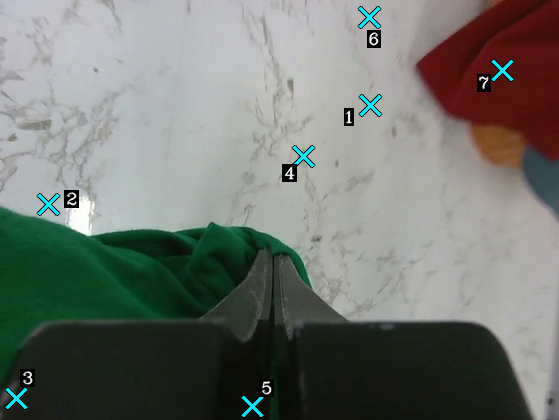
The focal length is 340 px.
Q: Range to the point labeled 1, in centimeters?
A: About 37.9 centimeters
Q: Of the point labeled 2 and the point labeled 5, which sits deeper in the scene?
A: The point labeled 2
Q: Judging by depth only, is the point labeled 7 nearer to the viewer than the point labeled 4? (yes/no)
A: Yes
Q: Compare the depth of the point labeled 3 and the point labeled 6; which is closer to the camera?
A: The point labeled 3
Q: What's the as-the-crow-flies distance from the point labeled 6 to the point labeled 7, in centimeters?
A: About 16.0 centimeters
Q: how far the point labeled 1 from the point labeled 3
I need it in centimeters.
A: About 39.4 centimeters
